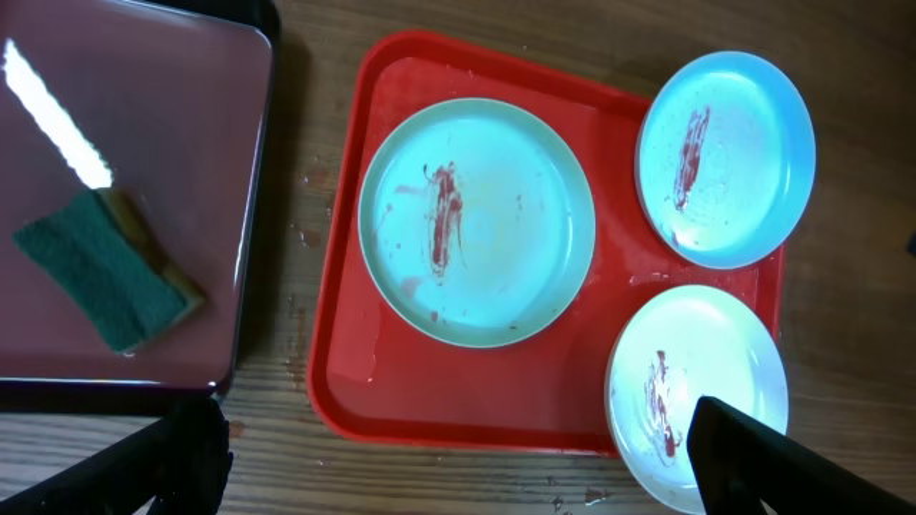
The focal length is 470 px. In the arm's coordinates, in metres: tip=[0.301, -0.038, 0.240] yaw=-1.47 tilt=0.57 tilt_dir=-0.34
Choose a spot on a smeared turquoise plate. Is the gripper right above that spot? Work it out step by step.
Smeared turquoise plate: pixel (478, 208)
Where the gripper would land: (364, 323)
Gap right in the image ≈ 0.085 m
Gap up in the image ≈ 0.088 m
Image right, in the arm's axes = (cos(yaw), sin(yaw)) = (cos(-1.47), sin(-1.47)) = (0.101, -0.995)
Image up, in the arm's axes = (-sin(yaw), cos(yaw)) = (0.995, 0.101)
Move = gap right × image right + gap up × image up = 0.085 × (0.101, -0.995) + 0.088 × (0.995, 0.101) = (0.096, -0.076) m
Target = tip + move = (0.301, -0.038) + (0.096, -0.076) = (0.397, -0.114) m
Length of the move = √(0.096² + (-0.076)²) = 0.122 m
Lined up (within 0.02 m)? 0.122 ≥ 0.02, so no
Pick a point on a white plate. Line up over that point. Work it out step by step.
White plate: pixel (694, 351)
Where the gripper would land: (364, 323)
Gap right in the image ≈ 0.293 m
Gap up in the image ≈ -0.030 m
Image right, in the arm's axes = (cos(yaw), sin(yaw)) = (cos(-1.47), sin(-1.47)) = (0.101, -0.995)
Image up, in the arm's axes = (-sin(yaw), cos(yaw)) = (0.995, 0.101)
Move = gap right × image right + gap up × image up = 0.293 × (0.101, -0.995) + (-0.030) × (0.995, 0.101) = (0.000, -0.295) m
Target = tip + move = (0.301, -0.038) + (0.000, -0.295) = (0.301, -0.333) m
Length of the move = √(0.000² + (-0.295)²) = 0.295 m
Lined up before moving (within 0.02 m)? 0.295 ≥ 0.02, so no
